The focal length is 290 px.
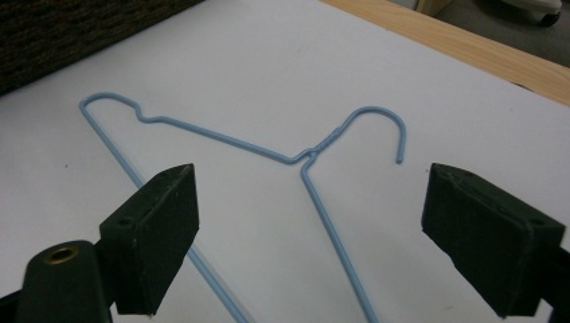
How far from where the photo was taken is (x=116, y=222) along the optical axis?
2.56 inches

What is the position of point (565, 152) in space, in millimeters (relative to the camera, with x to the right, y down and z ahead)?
(218, -7, 226)

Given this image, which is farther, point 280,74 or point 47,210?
point 280,74

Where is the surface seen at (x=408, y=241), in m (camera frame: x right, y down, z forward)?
(0.081, 0.053, 0.191)

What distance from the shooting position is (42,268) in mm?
58

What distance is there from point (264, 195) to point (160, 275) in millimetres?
143

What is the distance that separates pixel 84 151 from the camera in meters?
0.246

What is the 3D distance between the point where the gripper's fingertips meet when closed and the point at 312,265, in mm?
94

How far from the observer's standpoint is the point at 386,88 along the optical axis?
276mm

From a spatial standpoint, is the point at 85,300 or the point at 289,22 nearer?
the point at 85,300

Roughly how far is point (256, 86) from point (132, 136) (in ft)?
0.396

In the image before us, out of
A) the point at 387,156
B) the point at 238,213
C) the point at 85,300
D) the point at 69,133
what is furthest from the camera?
the point at 69,133

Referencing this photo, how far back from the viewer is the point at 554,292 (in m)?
0.066

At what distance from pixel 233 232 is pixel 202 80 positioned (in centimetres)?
16.7

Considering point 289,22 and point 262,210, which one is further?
point 289,22

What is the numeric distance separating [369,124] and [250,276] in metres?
0.156

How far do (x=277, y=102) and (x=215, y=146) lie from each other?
0.071m

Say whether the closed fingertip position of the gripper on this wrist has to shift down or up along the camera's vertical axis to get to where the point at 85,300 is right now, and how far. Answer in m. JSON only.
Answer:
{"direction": "down", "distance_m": 0.018}

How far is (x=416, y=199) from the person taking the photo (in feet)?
0.684

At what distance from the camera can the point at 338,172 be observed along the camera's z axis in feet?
0.736

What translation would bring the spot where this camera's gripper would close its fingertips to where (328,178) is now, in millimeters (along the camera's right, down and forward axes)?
(25, 6, 110)

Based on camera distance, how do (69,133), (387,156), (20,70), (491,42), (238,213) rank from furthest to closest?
1. (491,42)
2. (20,70)
3. (69,133)
4. (387,156)
5. (238,213)

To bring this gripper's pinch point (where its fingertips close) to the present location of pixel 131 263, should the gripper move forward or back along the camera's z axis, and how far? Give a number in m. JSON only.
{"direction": "back", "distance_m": 0.048}

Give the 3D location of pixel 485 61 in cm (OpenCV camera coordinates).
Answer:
(22.3, -11.1, 32.2)

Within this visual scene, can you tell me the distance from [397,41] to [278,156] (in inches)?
7.91

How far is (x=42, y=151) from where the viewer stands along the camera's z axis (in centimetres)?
24.8

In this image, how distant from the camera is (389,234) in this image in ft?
0.637
